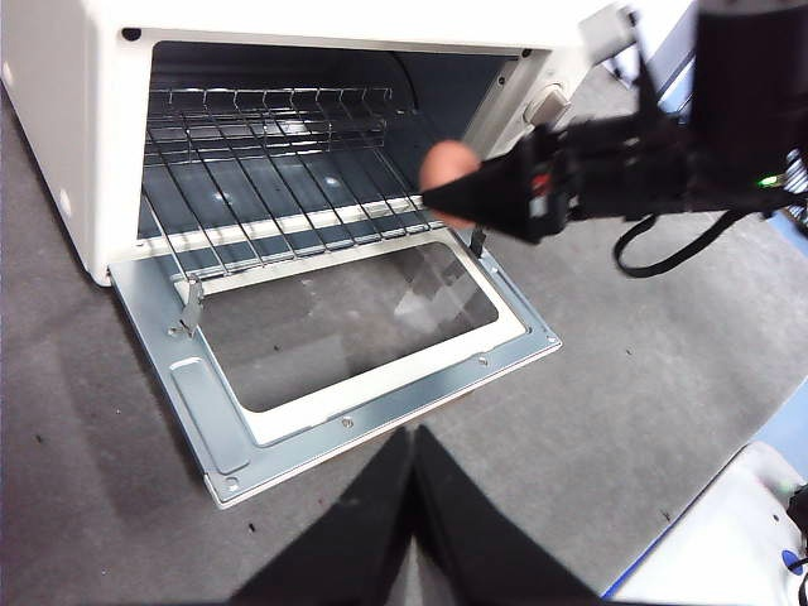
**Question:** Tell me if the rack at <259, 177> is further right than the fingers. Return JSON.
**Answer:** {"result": false}

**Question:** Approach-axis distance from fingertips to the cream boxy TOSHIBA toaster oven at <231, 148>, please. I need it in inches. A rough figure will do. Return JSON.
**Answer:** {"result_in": 16}

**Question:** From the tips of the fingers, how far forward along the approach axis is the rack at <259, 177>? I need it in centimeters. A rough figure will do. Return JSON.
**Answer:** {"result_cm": 38}

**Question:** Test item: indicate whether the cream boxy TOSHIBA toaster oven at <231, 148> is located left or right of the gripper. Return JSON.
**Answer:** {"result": "left"}

